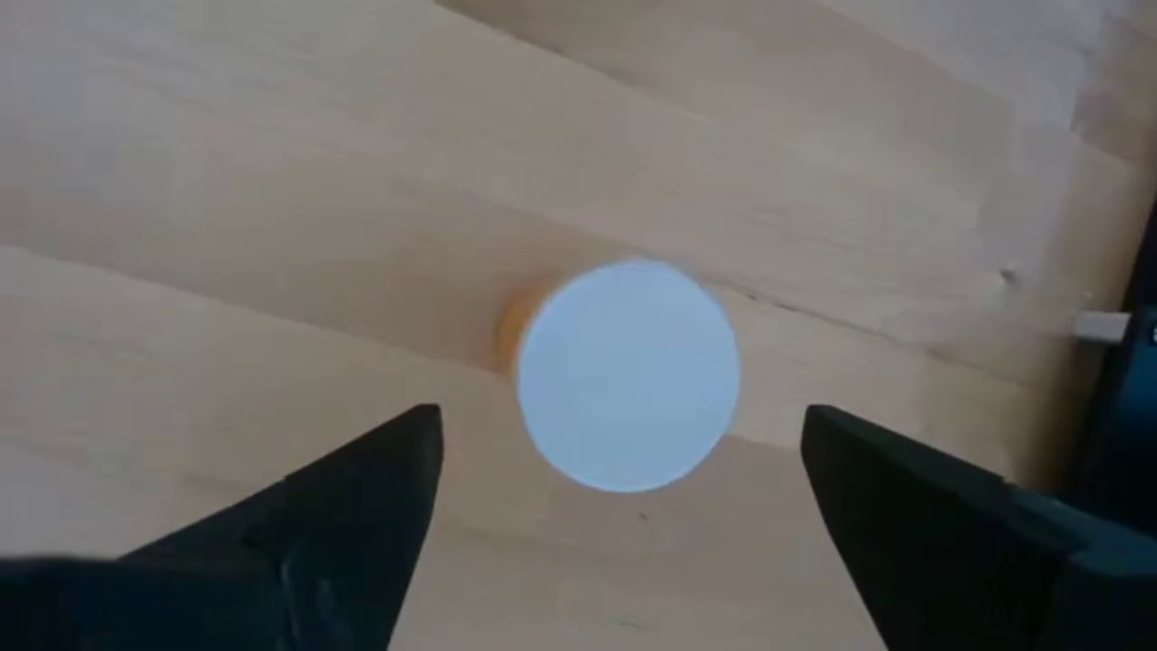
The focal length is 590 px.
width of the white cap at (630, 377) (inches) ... 1.7
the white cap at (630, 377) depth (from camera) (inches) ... 4.4
